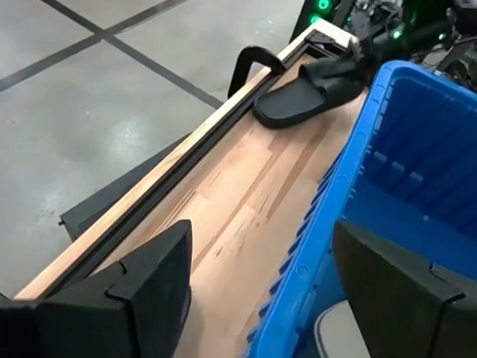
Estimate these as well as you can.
> distance camera the black slide seen at (322, 89)
Use a full sentence.
The camera sees the black slide seen at (322, 89) at a depth of 59.0 centimetres.
> Report the depth value at the bin seen at (439, 178). Use a full sentence.
Seen from the camera, the bin seen at (439, 178) lies at a depth of 49.2 centimetres.
> how long is the thing, the black slide seen at (322, 89)
Use a full sentence.
The true length of the black slide seen at (322, 89), not its pixel size, is 19.2 centimetres.
